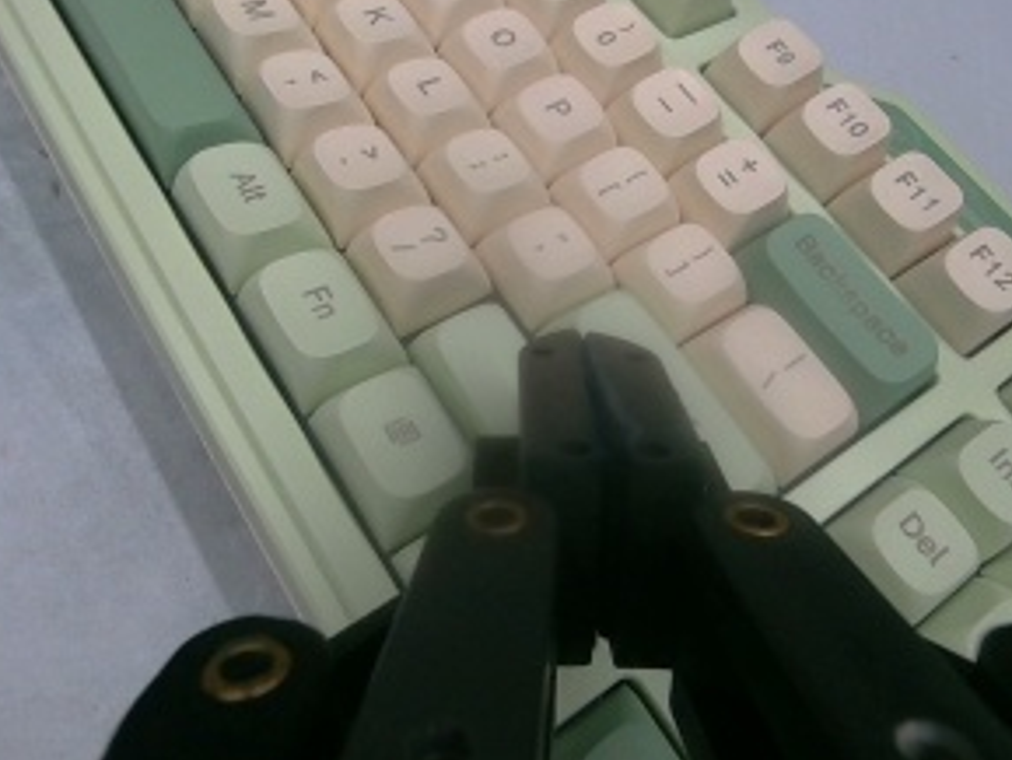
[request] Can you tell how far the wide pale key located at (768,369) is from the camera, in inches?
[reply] 4.7
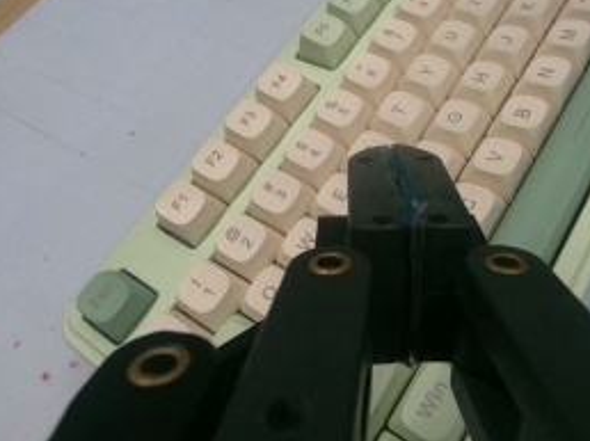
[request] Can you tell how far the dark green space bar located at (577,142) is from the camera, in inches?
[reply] 5.9
